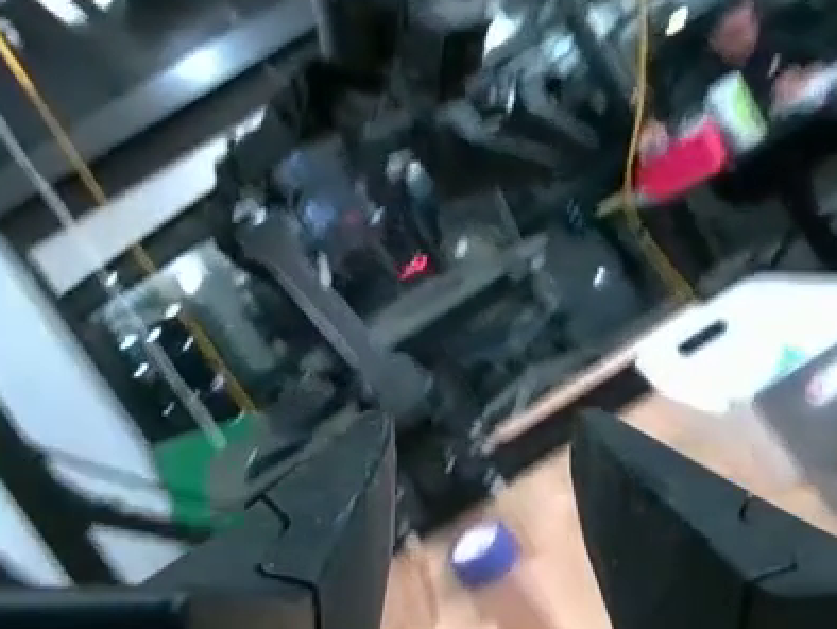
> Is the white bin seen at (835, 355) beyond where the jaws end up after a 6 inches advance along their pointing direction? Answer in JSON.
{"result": true}
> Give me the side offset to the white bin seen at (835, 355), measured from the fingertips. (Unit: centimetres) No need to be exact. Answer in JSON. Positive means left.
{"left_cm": -26}
